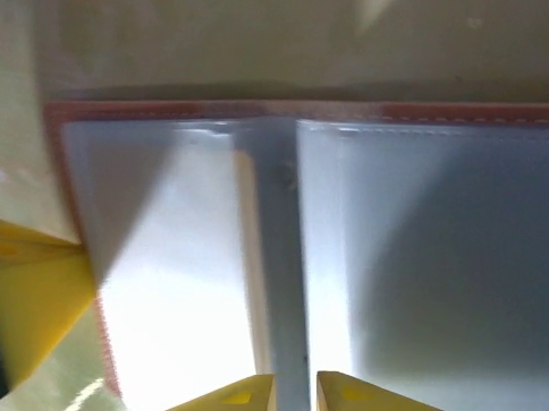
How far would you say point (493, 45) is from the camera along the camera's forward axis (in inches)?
2.86

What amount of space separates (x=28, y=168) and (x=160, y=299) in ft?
0.22

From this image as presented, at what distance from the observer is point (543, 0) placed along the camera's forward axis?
68mm

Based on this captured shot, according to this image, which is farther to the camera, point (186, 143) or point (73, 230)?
point (73, 230)

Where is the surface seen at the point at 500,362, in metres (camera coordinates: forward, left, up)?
(0.085, -0.045, -0.031)

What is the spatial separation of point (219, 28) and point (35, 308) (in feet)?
0.28

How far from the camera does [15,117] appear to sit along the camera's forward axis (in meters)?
0.15

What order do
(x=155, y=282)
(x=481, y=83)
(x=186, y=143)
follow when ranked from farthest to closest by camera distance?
(x=155, y=282) > (x=186, y=143) > (x=481, y=83)

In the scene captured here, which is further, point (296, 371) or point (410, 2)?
point (296, 371)

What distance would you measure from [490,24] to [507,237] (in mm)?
36

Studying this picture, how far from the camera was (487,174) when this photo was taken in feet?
0.25

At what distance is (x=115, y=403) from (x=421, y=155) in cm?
15.6

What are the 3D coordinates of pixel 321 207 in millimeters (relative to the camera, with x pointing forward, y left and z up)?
(95, -10, -1)

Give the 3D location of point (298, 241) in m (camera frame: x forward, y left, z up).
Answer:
(0.102, -0.006, -0.008)

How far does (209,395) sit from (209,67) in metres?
0.07

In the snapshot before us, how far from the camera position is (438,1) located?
0.246 ft

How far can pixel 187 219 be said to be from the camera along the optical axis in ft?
0.38

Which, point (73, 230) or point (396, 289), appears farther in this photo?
point (73, 230)

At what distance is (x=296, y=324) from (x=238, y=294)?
0.02 meters

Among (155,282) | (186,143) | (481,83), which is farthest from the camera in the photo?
(155,282)

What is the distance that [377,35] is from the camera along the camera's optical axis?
0.08m

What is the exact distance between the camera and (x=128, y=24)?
0.362ft

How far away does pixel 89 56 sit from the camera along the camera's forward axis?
4.73 inches
